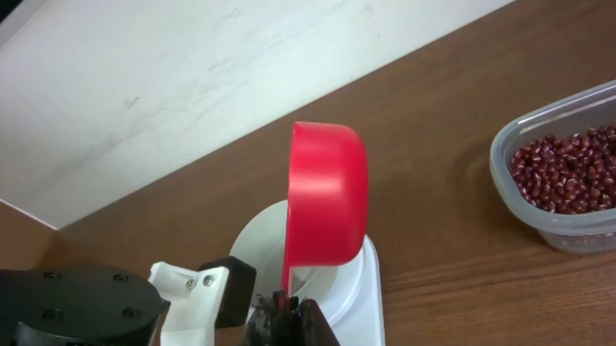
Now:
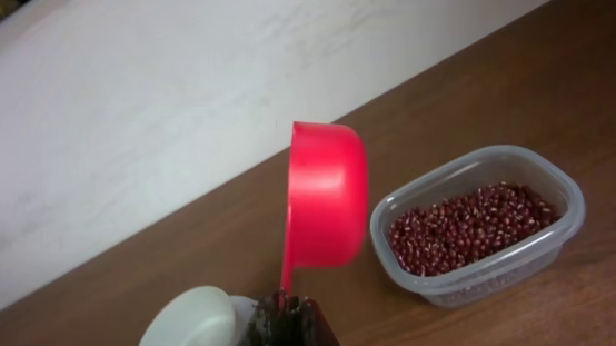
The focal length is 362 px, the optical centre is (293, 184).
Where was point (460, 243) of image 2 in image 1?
[608, 181]
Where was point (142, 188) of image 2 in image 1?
[235, 99]
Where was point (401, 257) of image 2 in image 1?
[526, 190]
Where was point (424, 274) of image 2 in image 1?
[554, 211]
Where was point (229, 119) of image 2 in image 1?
[328, 28]
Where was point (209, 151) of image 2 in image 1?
[303, 64]
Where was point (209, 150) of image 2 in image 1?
[303, 63]
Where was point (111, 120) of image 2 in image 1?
[208, 25]
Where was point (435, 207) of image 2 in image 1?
[576, 137]
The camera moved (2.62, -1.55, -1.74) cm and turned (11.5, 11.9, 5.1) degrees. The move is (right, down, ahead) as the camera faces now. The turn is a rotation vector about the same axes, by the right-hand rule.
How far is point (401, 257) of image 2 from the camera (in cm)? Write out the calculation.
In image 1: (526, 190)
Lens distortion: small
Corrected for the turn = (526, 190) rotated by (-11.5, -11.9, -5.1) degrees = (437, 244)
Shift in x = 437 - 401 = 36 px
Pixels from centre = 437 - 293 = 144 px
Depth = (focal length · move right - pixels from centre · move ahead) / shift = (362 · 2.62 - 144 · (-1.74)) / 36 = (948.44 - (-250.56)) / 36 = 1199 / 36 = 33.3 cm
